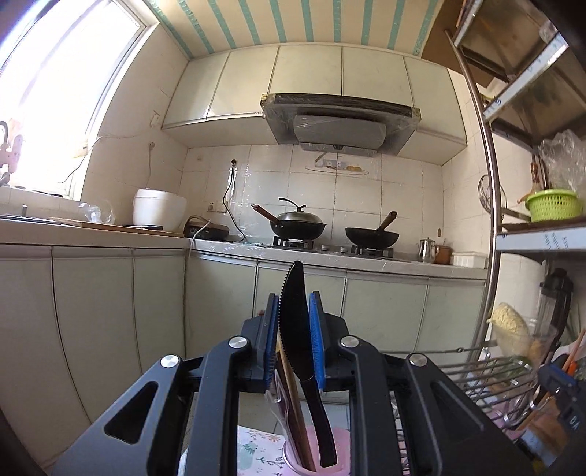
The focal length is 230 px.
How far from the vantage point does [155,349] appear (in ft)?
2.64

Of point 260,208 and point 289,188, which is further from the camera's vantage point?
point 289,188

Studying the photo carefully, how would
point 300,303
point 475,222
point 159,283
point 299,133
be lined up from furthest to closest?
point 299,133
point 475,222
point 159,283
point 300,303

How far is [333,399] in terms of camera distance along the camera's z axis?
951mm

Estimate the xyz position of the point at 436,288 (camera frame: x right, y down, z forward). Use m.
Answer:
(0.673, 0.220, 0.899)

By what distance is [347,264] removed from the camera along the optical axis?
37.59 inches

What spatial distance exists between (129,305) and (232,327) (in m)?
0.51

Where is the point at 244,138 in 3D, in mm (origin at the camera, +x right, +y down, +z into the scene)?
(-373, -770, 1540)

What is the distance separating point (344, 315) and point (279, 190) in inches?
39.67

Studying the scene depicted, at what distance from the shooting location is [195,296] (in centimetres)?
104.8

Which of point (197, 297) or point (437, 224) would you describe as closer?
point (197, 297)

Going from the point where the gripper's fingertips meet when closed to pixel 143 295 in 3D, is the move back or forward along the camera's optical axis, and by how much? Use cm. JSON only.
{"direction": "forward", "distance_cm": 61.4}

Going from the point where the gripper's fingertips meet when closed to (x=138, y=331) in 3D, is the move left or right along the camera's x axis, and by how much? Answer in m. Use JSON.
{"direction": "left", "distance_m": 0.630}

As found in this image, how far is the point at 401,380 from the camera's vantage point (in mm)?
60

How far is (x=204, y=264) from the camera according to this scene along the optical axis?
104.4cm

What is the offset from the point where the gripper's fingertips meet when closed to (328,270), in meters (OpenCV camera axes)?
(0.150, 0.092, 0.842)

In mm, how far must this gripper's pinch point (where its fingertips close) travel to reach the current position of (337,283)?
871

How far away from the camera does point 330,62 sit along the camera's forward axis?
1.16 m

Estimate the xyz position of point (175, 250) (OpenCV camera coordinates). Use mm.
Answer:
(-559, 43, 960)

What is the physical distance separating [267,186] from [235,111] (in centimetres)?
60.0

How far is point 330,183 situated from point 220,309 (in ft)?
3.62

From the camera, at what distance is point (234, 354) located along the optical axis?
0.229ft

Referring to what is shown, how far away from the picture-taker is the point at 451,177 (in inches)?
51.78

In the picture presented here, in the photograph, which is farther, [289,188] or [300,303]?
[289,188]

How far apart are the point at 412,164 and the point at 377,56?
0.87 m

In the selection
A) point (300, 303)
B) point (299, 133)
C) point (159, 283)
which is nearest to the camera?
point (300, 303)

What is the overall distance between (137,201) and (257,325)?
133.9 centimetres
